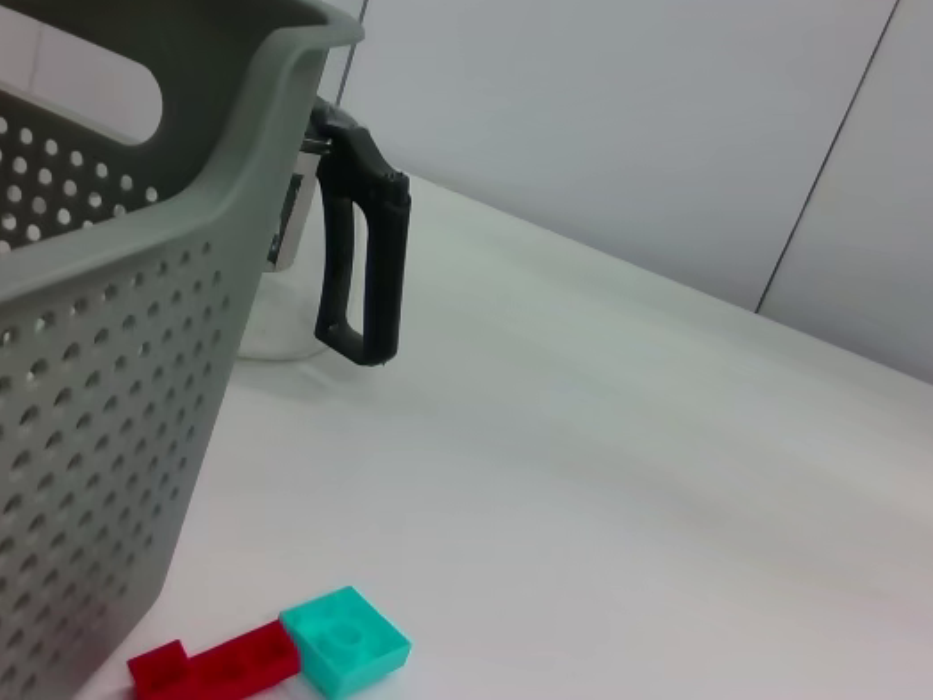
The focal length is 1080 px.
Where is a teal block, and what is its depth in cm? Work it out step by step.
Location: (351, 647)
Endpoints: (301, 659), (388, 623)
Span in pixels = √((388 − 301)² + (659 − 623)²) = 94 px
Real span ≈ 3.2 cm
Depth = focal length × real span ÷ span in pixels = 1080 × 3.2 ÷ 94 = 36.8 cm
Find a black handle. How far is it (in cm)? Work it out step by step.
Location: (355, 175)
Endpoints: (360, 126), (364, 363)
Span in pixels = √((364 − 360)² + (363 − 126)²) = 237 px
Real span ≈ 10.9 cm
Depth = focal length × real span ÷ span in pixels = 1080 × 10.9 ÷ 237 = 49.7 cm
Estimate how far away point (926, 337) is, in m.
0.83
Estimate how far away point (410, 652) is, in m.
0.37
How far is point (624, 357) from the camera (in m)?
0.68
